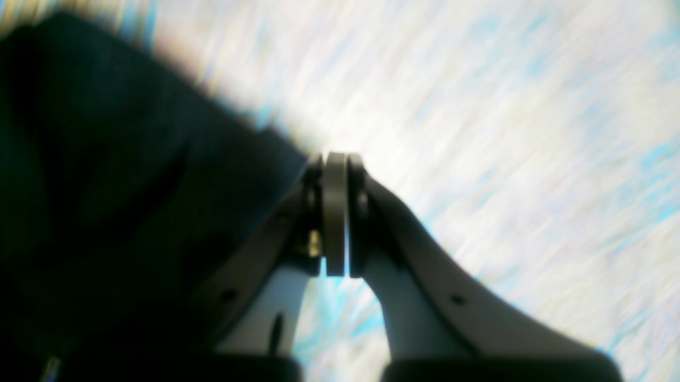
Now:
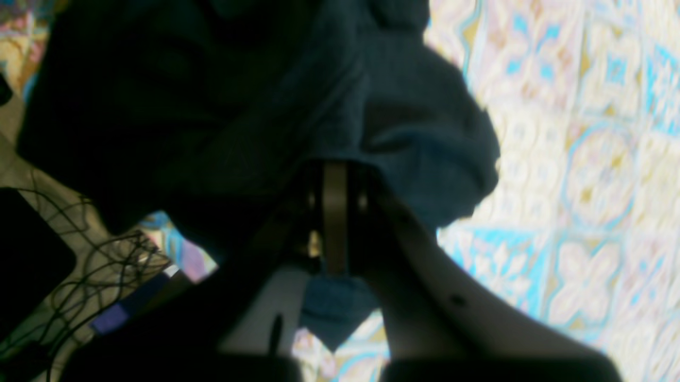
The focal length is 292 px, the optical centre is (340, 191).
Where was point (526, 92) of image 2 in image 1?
[329, 89]
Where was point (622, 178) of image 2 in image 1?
[464, 139]
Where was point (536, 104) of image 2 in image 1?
[344, 98]
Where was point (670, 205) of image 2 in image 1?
[525, 148]
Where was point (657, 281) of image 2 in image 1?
[541, 223]
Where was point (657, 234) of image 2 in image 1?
[522, 179]
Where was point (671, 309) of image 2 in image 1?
[567, 244]
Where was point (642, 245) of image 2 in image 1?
[510, 195]
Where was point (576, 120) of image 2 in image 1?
[393, 100]
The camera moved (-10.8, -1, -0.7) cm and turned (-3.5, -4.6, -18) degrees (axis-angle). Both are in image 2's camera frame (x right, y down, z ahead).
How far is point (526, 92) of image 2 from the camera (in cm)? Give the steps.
Same point in image 1: (329, 89)
Lens distortion: small
Corrected for the turn = (329, 89) rotated by (3.5, 4.6, 18) degrees = (388, 74)
Parallax in x = 388 − 526 = -138 px
Pixels from centre = 388 − 340 = 48 px
Depth = (focal length × move right − pixels from centre × move ahead) ÷ parallax = (292 × (-10.8) − 48 × (-0.7)) ÷ (-138) = (-3153.6 − (-33.6)) ÷ (-138) = -3120 ÷ (-138) = 22.6 cm
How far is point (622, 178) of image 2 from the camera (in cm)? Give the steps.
Same point in image 1: (464, 139)
Lens distortion: small
Corrected for the turn = (464, 139) rotated by (3.5, 4.6, 18) degrees = (507, 165)
Parallax in x = 507 − 622 = -115 px
Pixels from centre = 507 − 340 = 167 px
Depth = (focal length × move right − pixels from centre × move ahead) ÷ parallax = (292 × (-10.8) − 167 × (-0.7)) ÷ (-115) = (-3153.6 − (-116.9)) ÷ (-115) = -3036.7 ÷ (-115) = 26.4 cm
